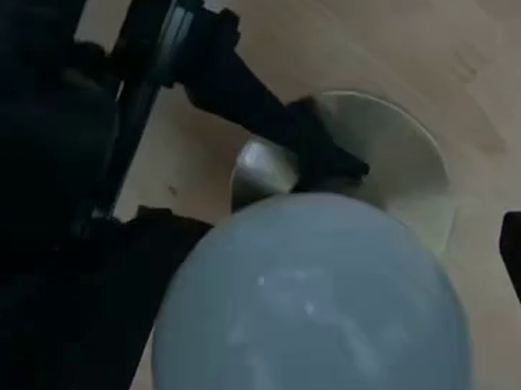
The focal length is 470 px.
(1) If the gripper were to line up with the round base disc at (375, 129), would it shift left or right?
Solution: Right
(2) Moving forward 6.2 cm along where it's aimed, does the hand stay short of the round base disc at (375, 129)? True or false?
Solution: True
